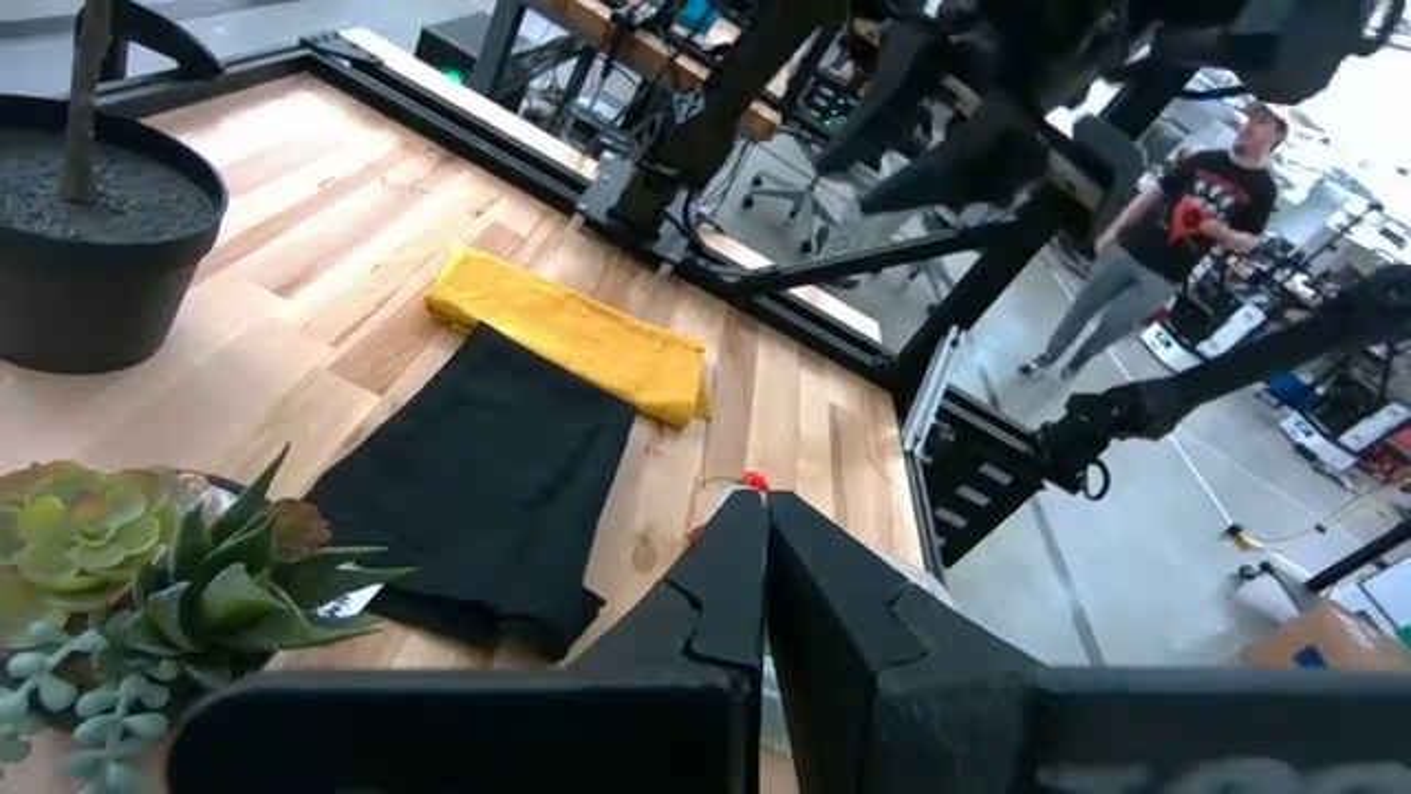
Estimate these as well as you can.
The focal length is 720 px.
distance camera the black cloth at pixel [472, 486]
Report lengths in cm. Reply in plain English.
Looks like 43.8 cm.

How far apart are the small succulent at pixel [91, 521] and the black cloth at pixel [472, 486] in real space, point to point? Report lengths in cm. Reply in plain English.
They're about 20.3 cm apart.

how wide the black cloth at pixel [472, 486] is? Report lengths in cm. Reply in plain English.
I'd put it at 15.0 cm.

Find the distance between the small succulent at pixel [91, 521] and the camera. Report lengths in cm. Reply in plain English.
That's 24.9 cm.

